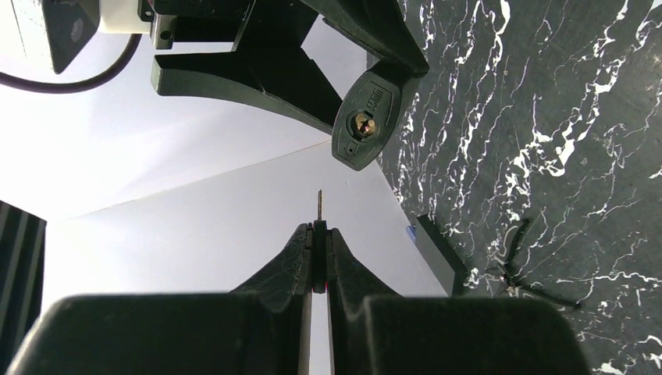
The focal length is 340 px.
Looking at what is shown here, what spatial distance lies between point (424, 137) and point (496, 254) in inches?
9.74

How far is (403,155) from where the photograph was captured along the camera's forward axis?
780 millimetres

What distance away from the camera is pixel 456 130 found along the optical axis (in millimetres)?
526

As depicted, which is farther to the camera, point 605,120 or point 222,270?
point 222,270

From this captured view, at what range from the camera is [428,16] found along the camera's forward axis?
1.646 feet

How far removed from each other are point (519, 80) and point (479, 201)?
0.21m

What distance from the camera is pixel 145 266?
0.87 meters

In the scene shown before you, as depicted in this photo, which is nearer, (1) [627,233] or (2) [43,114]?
(1) [627,233]

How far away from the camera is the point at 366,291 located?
78 mm

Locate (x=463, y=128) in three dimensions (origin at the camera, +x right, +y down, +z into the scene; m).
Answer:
(0.209, -0.094, 0.508)

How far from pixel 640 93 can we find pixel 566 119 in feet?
0.23

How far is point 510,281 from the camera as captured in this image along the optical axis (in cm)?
49.6

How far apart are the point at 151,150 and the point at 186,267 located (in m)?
0.31

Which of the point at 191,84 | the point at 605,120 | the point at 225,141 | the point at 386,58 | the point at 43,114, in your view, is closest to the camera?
the point at 386,58

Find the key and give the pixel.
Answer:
(319, 207)

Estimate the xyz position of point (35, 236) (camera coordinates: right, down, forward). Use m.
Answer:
(-1.864, 0.295, 2.147)

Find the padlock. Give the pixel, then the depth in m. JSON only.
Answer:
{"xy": [367, 125], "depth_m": 0.169}

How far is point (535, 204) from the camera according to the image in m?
0.41

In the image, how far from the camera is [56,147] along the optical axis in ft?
2.50
